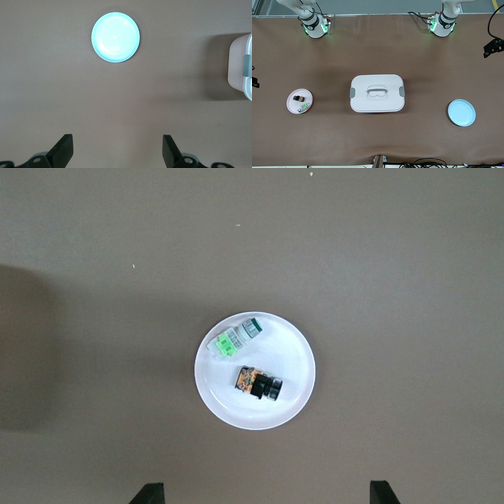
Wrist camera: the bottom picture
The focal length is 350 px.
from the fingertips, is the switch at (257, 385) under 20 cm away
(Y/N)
N
